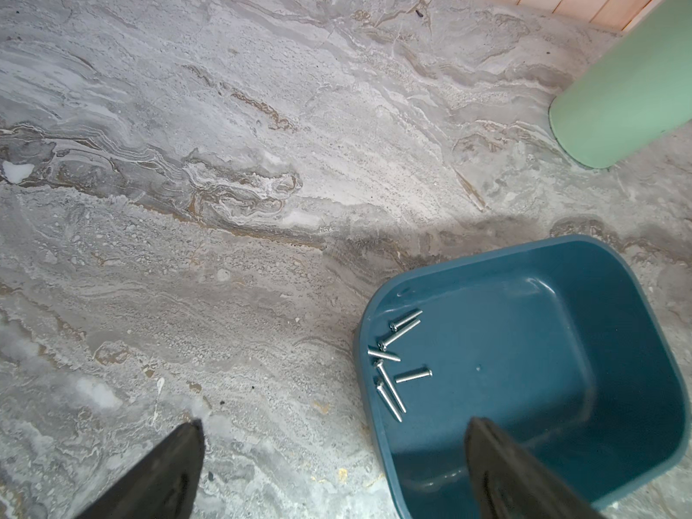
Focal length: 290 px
From this vantage point, how far off is the point at (193, 216)?
Approximately 241 mm.
ok so the pale green cup @ (645, 89) and the point at (236, 482), which one is further away from the camera in this shot
The pale green cup @ (645, 89).
Of the point at (635, 185) and the point at (81, 437), which one is farther from the camera?
The point at (635, 185).
Is the point at (502, 143) more in the foreground than the point at (314, 403)?
No.
I'm wondering how far the point at (236, 482) is from the pale green cup @ (645, 89).
Approximately 470 mm.
distance from camera to the point at (274, 352)?
Approximately 227 mm.
